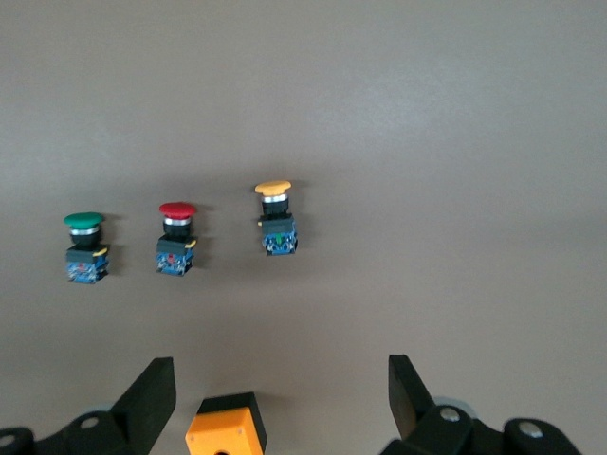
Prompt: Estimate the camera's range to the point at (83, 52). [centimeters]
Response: I'd estimate 39.3 centimeters.

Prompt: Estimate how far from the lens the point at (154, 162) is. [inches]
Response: The camera is 16.4 inches from the point at (154, 162).

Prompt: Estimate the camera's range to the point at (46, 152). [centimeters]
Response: Somewhere near 42.1 centimeters.

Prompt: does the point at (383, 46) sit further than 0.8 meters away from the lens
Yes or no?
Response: no

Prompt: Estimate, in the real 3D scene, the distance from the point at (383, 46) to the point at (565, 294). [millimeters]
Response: Roughly 350 millimeters.

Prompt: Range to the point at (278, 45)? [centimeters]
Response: About 38.1 centimeters from the camera.

